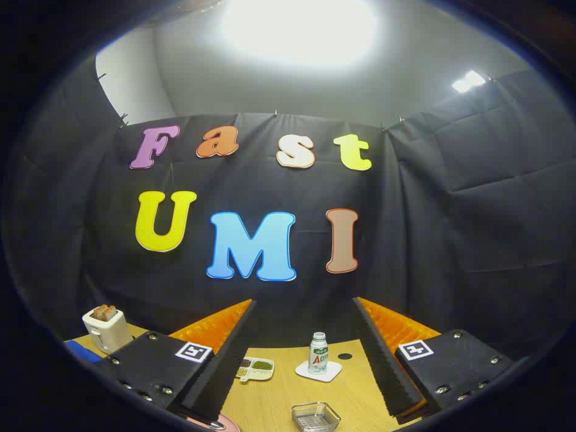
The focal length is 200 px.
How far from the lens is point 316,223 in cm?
55.9

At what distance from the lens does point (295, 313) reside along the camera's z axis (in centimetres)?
49.3

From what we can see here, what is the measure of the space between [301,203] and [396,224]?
1.007 feet

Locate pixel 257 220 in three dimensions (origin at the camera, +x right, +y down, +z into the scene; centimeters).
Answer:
(-8.4, 1.5, 54.0)

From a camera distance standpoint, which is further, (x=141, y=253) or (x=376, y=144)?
(x=376, y=144)

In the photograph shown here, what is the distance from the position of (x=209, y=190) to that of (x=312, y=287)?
0.423m

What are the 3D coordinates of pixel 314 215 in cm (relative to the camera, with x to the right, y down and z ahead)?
(7.5, -0.2, 56.3)

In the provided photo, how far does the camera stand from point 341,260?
539mm

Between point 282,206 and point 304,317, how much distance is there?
366 mm

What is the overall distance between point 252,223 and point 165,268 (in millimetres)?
295

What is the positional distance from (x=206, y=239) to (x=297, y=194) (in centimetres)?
29.2

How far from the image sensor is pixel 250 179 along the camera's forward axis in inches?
22.12

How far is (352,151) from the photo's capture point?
0.626 meters

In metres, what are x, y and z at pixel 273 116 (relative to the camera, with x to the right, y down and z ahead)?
(-0.058, -0.398, 0.624)

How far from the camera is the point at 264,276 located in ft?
1.661

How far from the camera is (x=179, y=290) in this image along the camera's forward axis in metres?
0.466

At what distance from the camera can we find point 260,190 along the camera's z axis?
55.9cm

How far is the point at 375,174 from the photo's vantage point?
0.616m

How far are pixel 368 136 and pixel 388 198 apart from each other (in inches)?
11.00
